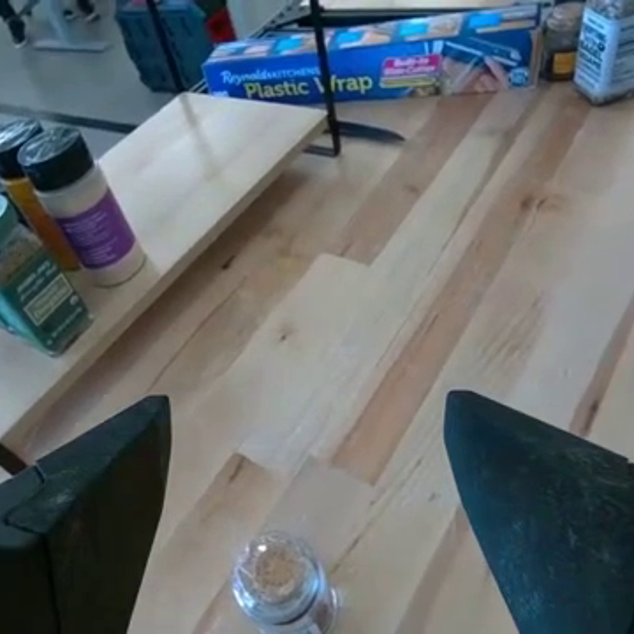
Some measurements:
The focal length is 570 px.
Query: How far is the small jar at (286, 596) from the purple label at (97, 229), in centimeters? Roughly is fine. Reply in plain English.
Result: About 27 centimetres apart.
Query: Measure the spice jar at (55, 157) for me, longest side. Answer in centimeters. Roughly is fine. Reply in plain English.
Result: It comes to about 11 centimetres.
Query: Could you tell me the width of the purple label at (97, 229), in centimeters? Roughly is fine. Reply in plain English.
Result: Somewhere near 4 centimetres.
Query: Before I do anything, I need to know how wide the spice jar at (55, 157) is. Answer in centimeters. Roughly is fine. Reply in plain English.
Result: I'd say 4 centimetres.
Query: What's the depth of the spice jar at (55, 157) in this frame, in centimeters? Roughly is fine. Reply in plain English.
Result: It's 36 centimetres away.
